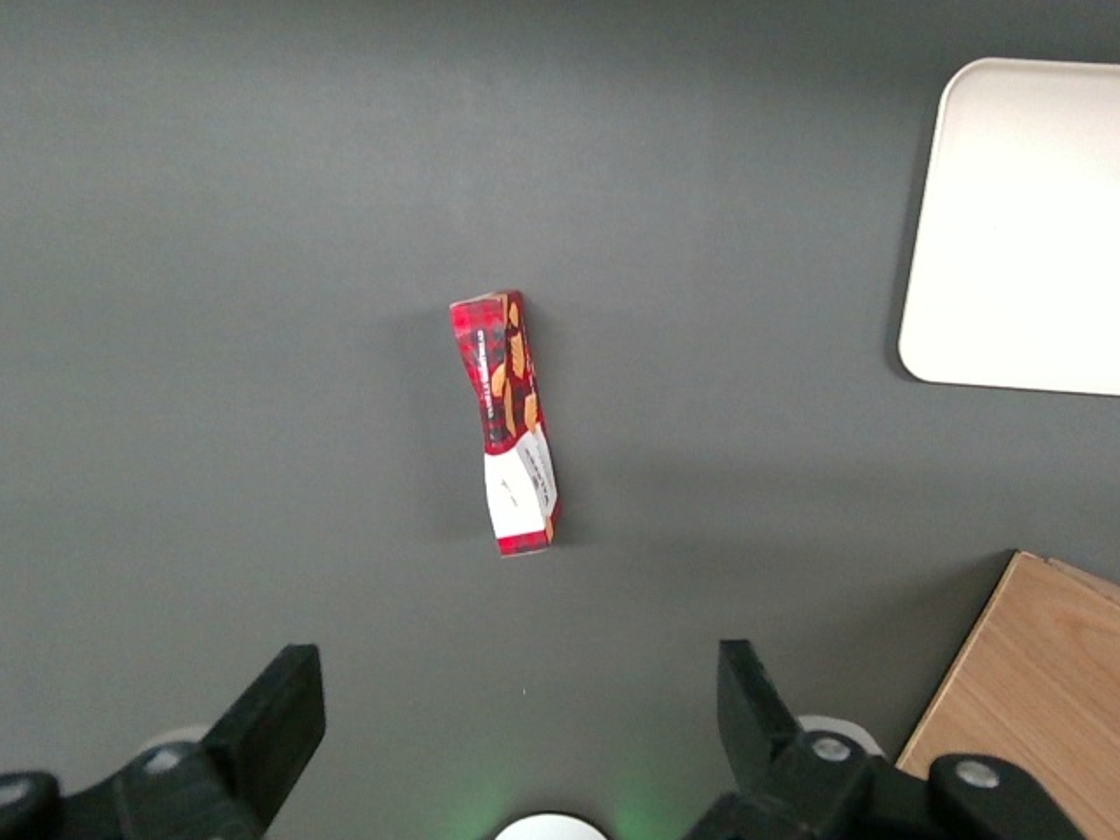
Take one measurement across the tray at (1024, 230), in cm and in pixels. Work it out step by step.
Physical size ≈ 27.2 cm
Edge pixels: (1007, 387), (1022, 60)
Size in the image = sqrt((1022 - 1007)^2 + (387 - 60)^2) = 327 px
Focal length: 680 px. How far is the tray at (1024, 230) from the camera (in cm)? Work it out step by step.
Depth = focal length * physical size / size in the image = 680 * 27.2 / 327 = 56.6 cm
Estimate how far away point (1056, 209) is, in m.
0.58
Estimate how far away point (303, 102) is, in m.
0.58
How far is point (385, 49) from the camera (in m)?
0.57
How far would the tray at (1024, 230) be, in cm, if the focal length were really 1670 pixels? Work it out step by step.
Depth = focal length * physical size / size in the image = 1670 * 27.2 / 327 = 138.9 cm
